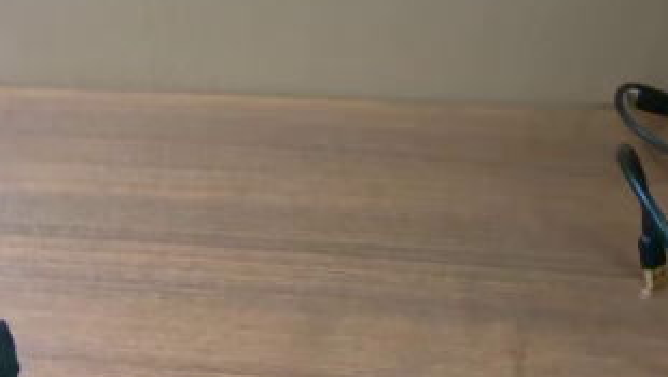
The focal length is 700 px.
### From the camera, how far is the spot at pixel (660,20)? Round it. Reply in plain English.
The spot at pixel (660,20) has a depth from the camera of 58 centimeters.

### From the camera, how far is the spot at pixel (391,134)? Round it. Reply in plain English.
The spot at pixel (391,134) has a depth from the camera of 58 centimeters.

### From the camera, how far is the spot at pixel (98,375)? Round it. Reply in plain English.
The spot at pixel (98,375) has a depth from the camera of 35 centimeters.

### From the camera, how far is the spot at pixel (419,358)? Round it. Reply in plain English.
The spot at pixel (419,358) has a depth from the camera of 36 centimeters.

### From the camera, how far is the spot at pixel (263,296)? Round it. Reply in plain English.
The spot at pixel (263,296) has a depth from the camera of 41 centimeters.

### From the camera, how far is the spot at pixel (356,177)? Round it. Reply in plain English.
The spot at pixel (356,177) has a depth from the camera of 52 centimeters.

